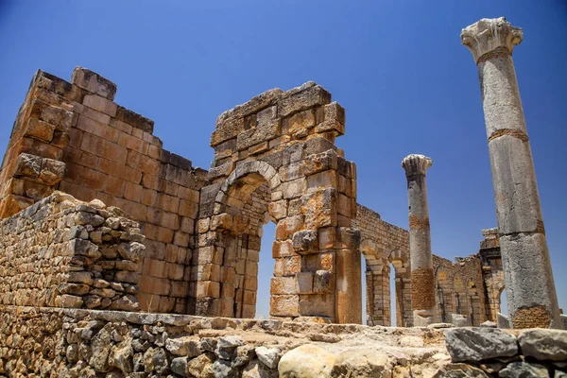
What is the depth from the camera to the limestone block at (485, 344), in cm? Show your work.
Edge pixels: (445, 344), (517, 344)
True size across the line of sight ≈ 32.6 cm
Apparent size = 517 - 445 = 72 px
Focal length ≈ 380 px
Depth = focal length × true size / apparent size = 380 × 32.6 / 72 = 172.1 cm
